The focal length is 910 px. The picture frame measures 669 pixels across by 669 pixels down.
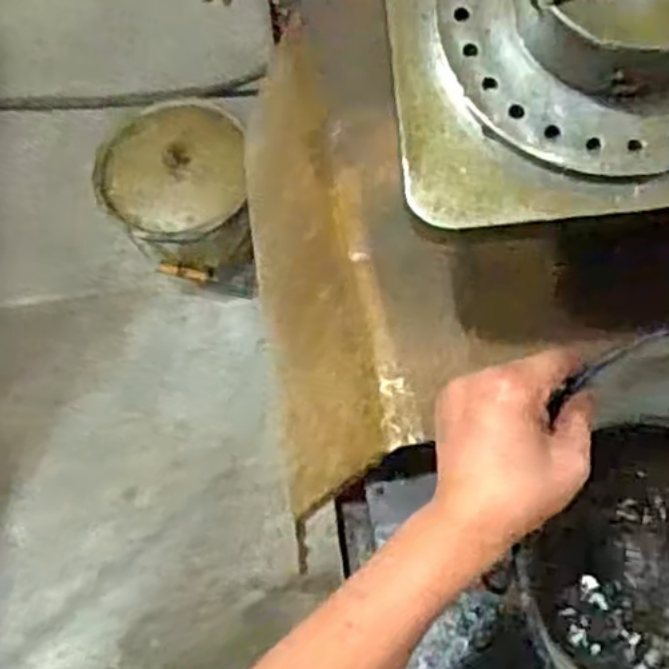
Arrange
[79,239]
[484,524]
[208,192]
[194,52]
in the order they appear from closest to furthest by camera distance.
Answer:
[484,524] < [208,192] < [79,239] < [194,52]

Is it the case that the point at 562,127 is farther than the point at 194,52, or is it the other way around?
the point at 194,52

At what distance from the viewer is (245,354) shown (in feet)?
5.123

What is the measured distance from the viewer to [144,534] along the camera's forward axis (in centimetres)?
151.2

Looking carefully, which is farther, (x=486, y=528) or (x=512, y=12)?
(x=512, y=12)

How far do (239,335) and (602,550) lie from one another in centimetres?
101.9

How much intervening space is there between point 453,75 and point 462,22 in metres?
0.033

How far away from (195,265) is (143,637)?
602 millimetres

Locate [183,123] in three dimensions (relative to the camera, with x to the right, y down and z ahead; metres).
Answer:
(-0.234, -0.325, 1.399)

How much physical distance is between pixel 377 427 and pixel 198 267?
87.4cm

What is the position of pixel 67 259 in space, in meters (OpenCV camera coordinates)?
(-0.515, -0.144, 1.736)

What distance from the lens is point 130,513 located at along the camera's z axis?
153.4cm

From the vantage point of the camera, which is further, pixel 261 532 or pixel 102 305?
pixel 102 305

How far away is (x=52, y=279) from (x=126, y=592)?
62.4cm

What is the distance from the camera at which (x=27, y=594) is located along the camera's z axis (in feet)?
4.814

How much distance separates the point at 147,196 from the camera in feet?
4.551

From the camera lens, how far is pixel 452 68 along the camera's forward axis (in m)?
0.555

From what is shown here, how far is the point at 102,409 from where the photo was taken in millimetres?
1603

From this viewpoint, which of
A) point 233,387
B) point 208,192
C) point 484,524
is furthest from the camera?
point 233,387

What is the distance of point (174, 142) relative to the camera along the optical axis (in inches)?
55.13

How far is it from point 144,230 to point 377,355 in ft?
2.293

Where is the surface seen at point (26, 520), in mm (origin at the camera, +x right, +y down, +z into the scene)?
(-528, 317, 1537)

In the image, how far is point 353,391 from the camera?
753 mm
